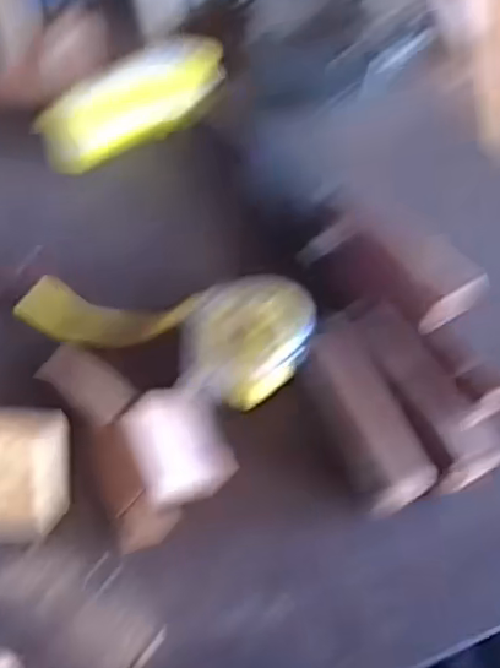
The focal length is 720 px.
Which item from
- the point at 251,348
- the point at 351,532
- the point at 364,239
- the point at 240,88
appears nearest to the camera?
the point at 351,532

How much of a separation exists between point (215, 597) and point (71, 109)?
37.0 cm

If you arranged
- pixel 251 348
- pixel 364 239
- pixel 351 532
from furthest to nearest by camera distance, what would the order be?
pixel 364 239 → pixel 251 348 → pixel 351 532

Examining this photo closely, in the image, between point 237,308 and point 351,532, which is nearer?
point 351,532

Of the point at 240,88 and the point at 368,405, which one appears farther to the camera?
the point at 240,88

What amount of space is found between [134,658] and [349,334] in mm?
218

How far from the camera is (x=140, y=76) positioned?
557mm

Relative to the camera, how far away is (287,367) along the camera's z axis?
422mm

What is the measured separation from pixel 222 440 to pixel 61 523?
0.101 m

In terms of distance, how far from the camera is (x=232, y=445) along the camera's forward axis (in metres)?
0.412

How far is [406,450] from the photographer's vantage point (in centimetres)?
39.1

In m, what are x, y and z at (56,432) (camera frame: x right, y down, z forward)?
(-0.106, 0.054, 0.386)

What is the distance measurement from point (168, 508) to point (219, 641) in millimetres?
74

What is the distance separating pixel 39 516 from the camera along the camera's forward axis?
1.220ft

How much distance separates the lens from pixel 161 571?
37.1 cm

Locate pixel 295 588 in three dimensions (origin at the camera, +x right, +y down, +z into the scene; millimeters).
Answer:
(23, 133, 369)

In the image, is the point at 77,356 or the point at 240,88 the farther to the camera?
the point at 240,88

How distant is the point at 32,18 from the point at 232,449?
40.6cm

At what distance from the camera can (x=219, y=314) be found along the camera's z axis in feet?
1.445

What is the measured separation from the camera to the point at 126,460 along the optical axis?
39.5cm

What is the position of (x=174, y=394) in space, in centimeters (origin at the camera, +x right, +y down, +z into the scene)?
(-4.4, 3.5, 40.9)

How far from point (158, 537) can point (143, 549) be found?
10 millimetres

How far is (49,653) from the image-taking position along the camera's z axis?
0.347 meters
